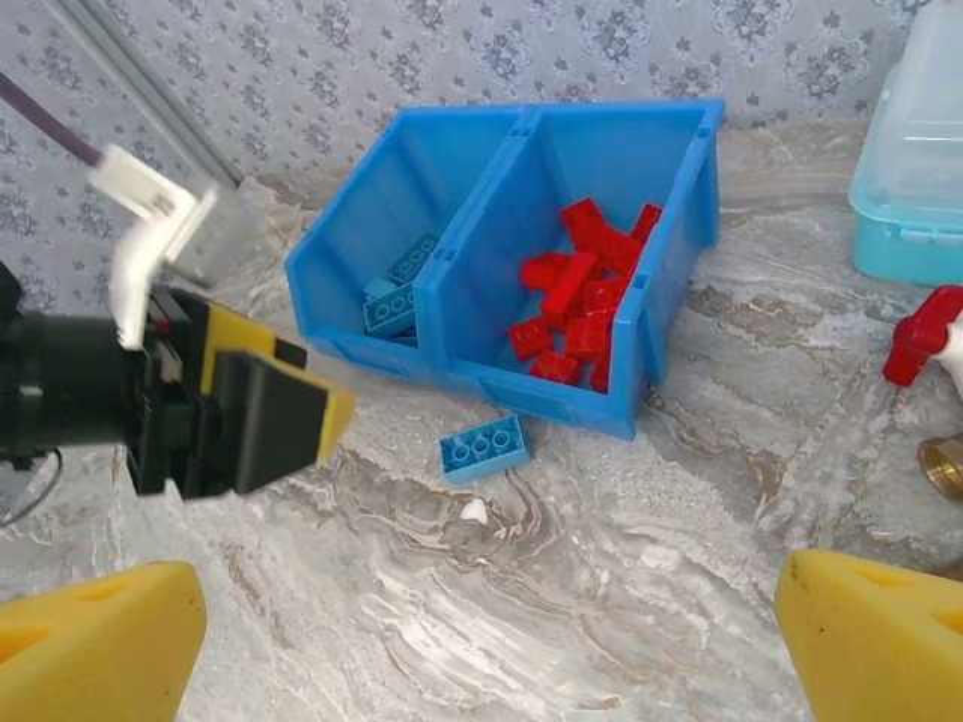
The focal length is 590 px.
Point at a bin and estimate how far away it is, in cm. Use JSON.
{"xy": [376, 211], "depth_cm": 55.8}
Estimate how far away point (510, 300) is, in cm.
49.9
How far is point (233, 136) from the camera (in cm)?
81.5
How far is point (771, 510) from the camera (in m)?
0.360
